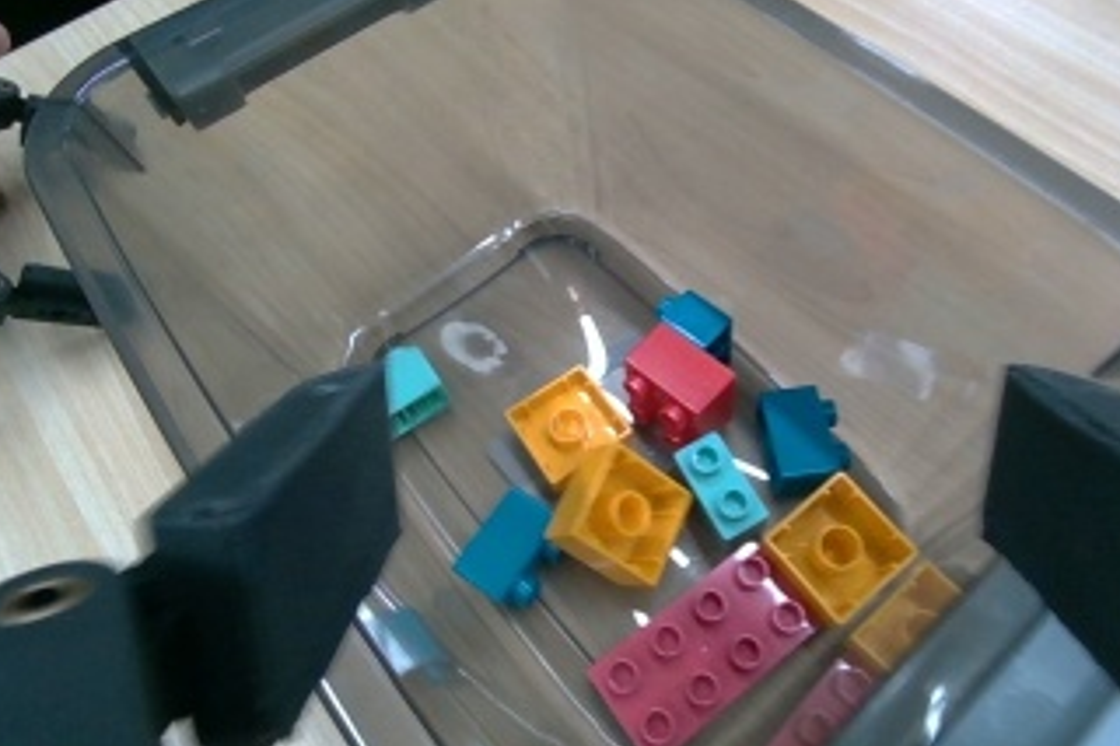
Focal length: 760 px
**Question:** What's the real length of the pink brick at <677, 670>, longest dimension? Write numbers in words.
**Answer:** six centimetres

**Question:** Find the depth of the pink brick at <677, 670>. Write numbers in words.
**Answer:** twenty-two centimetres

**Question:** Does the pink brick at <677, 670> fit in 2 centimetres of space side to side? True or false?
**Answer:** false

